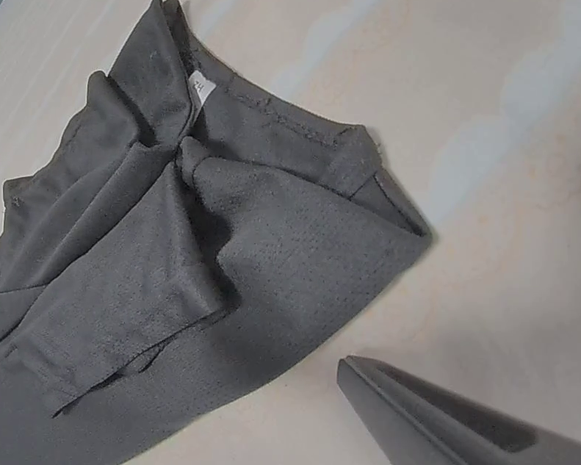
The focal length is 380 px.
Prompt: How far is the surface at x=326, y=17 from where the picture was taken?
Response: In camera coordinates, the surface at x=326, y=17 has a depth of 146 mm.

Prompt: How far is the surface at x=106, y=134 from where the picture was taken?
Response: In camera coordinates, the surface at x=106, y=134 has a depth of 192 mm.

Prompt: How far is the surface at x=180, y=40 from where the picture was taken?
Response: In camera coordinates, the surface at x=180, y=40 has a depth of 189 mm.

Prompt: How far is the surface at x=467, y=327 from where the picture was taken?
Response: In camera coordinates, the surface at x=467, y=327 has a depth of 100 mm.

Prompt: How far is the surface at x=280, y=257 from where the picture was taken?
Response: In camera coordinates, the surface at x=280, y=257 has a depth of 119 mm.

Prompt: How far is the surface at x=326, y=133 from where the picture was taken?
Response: In camera coordinates, the surface at x=326, y=133 has a depth of 132 mm.

